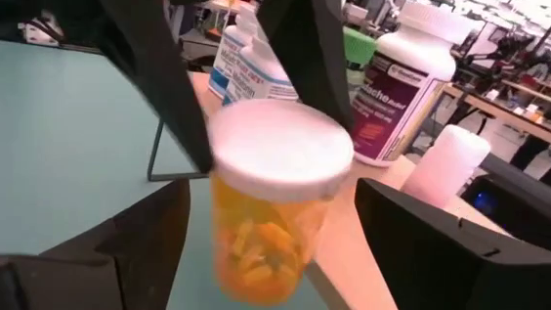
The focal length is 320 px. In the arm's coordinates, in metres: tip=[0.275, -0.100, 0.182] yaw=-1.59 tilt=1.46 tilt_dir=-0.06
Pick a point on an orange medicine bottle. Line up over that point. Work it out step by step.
Orange medicine bottle: at (269, 222)
Spot straight below the gripper: (272, 189)
Offset right in the picture: about -0.002 m
Offset up in the picture: about -0.015 m
Picture right, in the arm's axes = (cos(yaw), sin(yaw)) = (cos(-1.59), sin(-1.59)) = (-0.019, -1.000)
Picture up, in the arm's axes = (-sin(yaw), cos(yaw)) = (1.000, -0.019)
Move = offset right * picture right + offset up * picture up = -0.002 * (-0.019, -1.000) + (-0.015) * (1.000, -0.019) = (-0.015, 0.002) m
New position = tip + move = (0.275, -0.100) + (-0.015, 0.002) = (0.260, -0.098) m
Distance to move = sqrt((-0.015)^2 + 0.002^2) = 0.015 m
Already lined up (within 0.02 m)? 0.015 < 0.02, so yes
